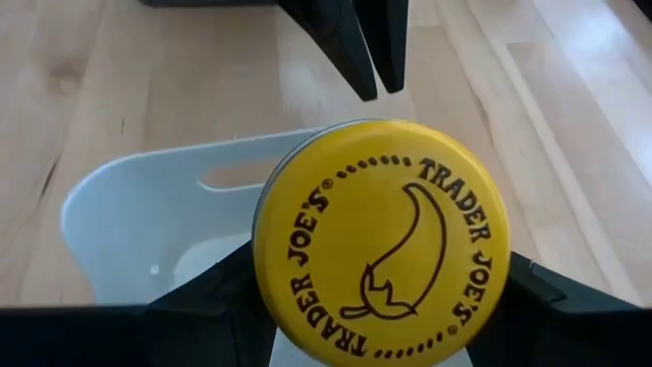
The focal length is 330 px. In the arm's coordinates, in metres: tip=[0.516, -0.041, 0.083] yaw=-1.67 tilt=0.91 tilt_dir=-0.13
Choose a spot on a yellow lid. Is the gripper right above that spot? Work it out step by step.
Yellow lid: pixel (382, 240)
Spot straight below the gripper: (356, 237)
Gap right in the image ≈ 0.000 m
Gap up in the image ≈ -0.017 m
Image right, in the arm's axes = (cos(yaw), sin(yaw)) = (cos(-1.67), sin(-1.67)) = (-0.099, -0.995)
Image up, in the arm's axes = (-sin(yaw), cos(yaw)) = (0.995, -0.099)
Move = gap right * image right + gap up * image up = 0.000 * (-0.099, -0.995) + (-0.017) * (0.995, -0.099) = (-0.017, 0.002) m
Target = tip + move = (0.516, -0.041) + (-0.017, 0.002) = (0.499, -0.039) m
Distance to move = sqrt((-0.017)^2 + 0.002^2) = 0.017 m
Lined up (within 0.02 m)? 0.017 < 0.02, so yes
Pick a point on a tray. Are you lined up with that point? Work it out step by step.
Tray: pixel (112, 219)
Spot straight below the gripper: (356, 237)
Gap right in the image ≈ -0.089 m
Gap up in the image ≈ 0.010 m
Image right, in the arm's axes = (cos(yaw), sin(yaw)) = (cos(-1.67), sin(-1.67)) = (-0.099, -0.995)
Image up, in the arm's axes = (-sin(yaw), cos(yaw)) = (0.995, -0.099)
Move = gap right * image right + gap up * image up = -0.089 * (-0.099, -0.995) + 0.010 * (0.995, -0.099) = (0.019, 0.088) m
Target = tip + move = (0.516, -0.041) + (0.019, 0.088) = (0.535, 0.047) m
Distance to move = sqrt(0.019^2 + 0.088^2) = 0.090 m
Lined up (within 0.02 m)? 0.090 >= 0.02, so no
